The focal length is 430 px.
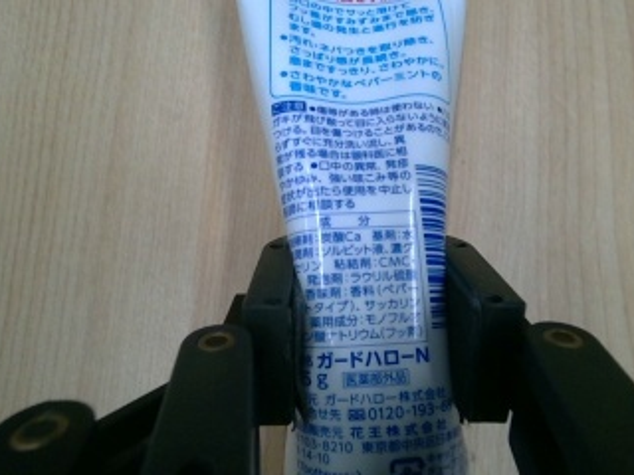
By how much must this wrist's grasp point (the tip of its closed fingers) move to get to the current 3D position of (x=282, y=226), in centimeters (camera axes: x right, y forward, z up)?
(-2.2, 0.7, 0.9)

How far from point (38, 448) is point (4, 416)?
0.081 m

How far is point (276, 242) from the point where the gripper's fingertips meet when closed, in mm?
24

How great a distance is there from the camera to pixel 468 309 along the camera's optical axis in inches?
2.84

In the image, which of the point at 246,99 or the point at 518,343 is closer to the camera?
the point at 518,343

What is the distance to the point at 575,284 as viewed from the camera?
11.9 cm

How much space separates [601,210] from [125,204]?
134mm

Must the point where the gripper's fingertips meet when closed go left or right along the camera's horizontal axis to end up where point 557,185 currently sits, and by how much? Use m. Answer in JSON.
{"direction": "right", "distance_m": 0.057}

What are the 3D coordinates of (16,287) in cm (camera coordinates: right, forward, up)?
(-7.9, 11.6, -1.3)

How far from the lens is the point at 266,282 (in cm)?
7.9

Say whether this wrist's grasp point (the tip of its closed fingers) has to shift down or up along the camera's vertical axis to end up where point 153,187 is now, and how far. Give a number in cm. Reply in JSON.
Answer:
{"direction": "up", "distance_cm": 2.0}

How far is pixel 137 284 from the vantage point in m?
0.117

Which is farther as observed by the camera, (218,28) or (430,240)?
(218,28)

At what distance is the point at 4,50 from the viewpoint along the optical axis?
121 millimetres

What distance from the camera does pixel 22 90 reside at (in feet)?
0.396

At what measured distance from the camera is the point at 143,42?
12.3 cm

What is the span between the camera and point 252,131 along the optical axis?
12.1 centimetres

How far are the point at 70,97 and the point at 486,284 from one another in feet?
0.387

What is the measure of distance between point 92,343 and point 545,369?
108 mm

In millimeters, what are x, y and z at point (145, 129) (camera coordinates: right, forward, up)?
(-47, 121, 30)

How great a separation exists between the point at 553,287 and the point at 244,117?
3.92 inches

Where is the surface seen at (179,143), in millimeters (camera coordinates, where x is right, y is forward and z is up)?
(-38, 120, 26)

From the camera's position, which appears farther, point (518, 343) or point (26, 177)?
point (26, 177)

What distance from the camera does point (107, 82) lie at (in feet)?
0.398
